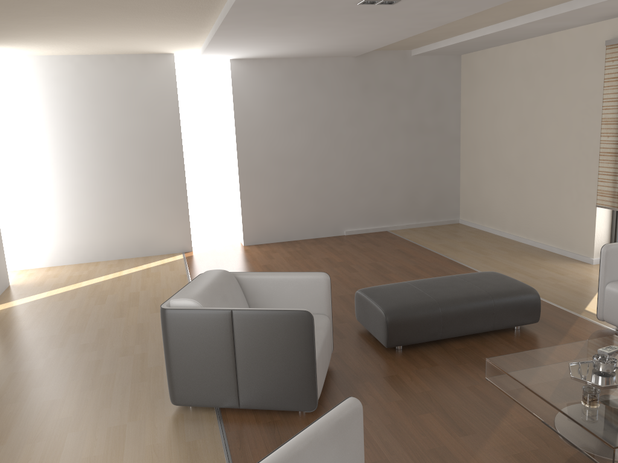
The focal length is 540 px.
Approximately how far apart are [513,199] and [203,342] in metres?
5.26

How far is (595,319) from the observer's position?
4.30 metres

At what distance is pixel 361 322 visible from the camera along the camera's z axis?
14.0 ft

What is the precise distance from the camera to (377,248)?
7.00 metres

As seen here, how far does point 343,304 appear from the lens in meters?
4.94

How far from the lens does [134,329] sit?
15.0 ft

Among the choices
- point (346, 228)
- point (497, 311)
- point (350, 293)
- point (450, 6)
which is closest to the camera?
point (497, 311)

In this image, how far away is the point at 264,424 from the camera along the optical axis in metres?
3.03

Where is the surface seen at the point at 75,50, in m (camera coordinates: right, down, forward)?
(-2.68, -2.08, 6.13)

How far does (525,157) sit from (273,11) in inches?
159

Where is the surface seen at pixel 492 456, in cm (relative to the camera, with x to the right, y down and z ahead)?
(91, 111, 265)

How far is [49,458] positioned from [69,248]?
4.52 meters

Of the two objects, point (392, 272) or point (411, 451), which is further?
point (392, 272)

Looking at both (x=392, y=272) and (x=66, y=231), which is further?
(x=66, y=231)

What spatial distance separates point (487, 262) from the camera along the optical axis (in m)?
6.07

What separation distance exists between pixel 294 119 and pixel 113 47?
246 cm

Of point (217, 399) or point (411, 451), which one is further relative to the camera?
point (217, 399)

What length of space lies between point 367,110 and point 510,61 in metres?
1.97

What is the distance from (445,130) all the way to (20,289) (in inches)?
238

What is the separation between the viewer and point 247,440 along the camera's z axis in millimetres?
2883

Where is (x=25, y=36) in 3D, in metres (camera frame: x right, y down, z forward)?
(-2.71, -1.87, 5.12)

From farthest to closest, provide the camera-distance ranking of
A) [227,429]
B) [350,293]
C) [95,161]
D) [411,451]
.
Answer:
1. [95,161]
2. [350,293]
3. [227,429]
4. [411,451]

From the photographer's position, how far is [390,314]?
3775mm
